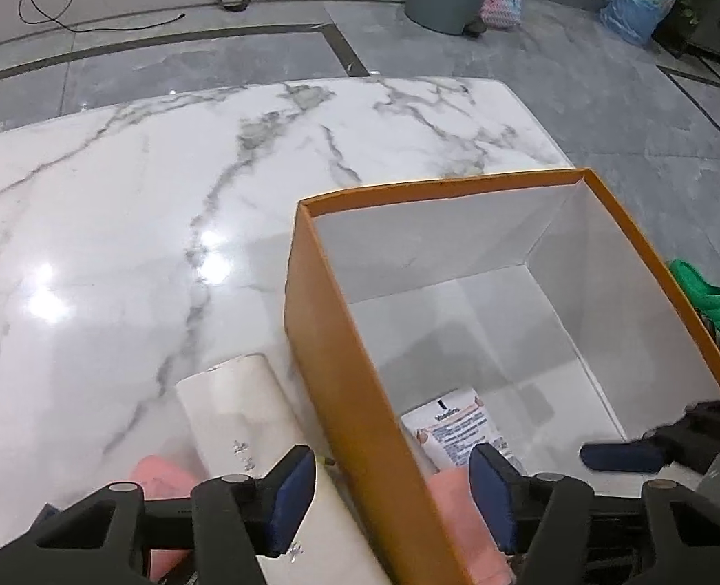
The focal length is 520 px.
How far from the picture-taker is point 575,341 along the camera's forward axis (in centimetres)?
37.7

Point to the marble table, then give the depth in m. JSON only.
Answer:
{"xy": [46, 232], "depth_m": 0.351}

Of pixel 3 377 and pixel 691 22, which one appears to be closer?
pixel 3 377

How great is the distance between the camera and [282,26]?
53.91 inches

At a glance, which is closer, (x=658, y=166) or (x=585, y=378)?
(x=585, y=378)

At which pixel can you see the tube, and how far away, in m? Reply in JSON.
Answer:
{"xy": [459, 429], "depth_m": 0.321}

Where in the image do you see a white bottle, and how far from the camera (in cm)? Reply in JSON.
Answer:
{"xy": [252, 418], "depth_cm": 25.3}

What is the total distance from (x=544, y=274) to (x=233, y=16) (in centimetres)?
137.7

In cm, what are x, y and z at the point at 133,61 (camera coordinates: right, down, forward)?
(-59.6, -61.1, 116.5)

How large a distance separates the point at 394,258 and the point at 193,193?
0.179m

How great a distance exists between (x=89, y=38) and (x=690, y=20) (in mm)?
2599

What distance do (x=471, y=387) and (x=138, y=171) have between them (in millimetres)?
318

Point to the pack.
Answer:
(473, 529)

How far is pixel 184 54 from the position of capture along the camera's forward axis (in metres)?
1.212

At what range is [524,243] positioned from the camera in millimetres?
384

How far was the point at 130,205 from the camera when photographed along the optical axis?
14.93 inches

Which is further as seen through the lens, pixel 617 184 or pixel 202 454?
pixel 617 184

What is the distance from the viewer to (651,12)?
1878 millimetres

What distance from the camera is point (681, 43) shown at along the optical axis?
2080 millimetres

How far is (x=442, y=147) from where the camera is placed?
49.0cm

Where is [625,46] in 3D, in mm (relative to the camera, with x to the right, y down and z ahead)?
(1182, -1157, 1947)

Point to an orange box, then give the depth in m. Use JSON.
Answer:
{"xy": [347, 397], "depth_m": 0.241}
